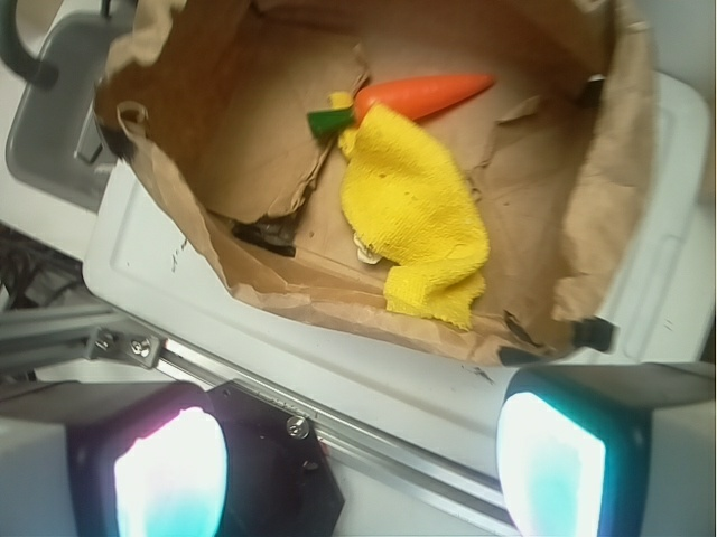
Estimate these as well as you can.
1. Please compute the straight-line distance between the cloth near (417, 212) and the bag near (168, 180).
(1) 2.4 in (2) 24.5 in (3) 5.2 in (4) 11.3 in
(3)
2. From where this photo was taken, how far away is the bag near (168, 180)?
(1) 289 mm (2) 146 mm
(2)
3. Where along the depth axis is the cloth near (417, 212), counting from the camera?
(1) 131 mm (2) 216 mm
(2)
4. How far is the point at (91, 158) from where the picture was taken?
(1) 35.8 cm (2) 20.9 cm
(1)
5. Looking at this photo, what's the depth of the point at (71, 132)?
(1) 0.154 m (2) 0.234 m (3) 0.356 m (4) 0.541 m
(3)
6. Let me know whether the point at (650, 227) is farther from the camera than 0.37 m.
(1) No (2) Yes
(1)
